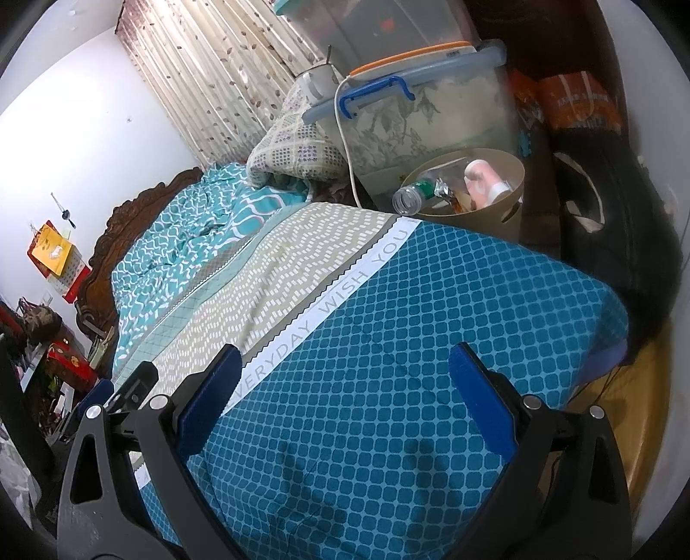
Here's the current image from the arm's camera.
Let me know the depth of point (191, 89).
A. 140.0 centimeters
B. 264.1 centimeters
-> A
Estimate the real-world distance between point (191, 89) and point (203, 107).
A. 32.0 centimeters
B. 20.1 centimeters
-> B
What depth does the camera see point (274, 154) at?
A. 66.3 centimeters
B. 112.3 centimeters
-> A
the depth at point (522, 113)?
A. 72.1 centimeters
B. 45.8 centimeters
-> A
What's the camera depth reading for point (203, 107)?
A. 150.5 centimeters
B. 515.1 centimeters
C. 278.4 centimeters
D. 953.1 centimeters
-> A
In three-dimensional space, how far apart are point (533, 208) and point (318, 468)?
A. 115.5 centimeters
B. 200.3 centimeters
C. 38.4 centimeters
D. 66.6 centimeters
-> D
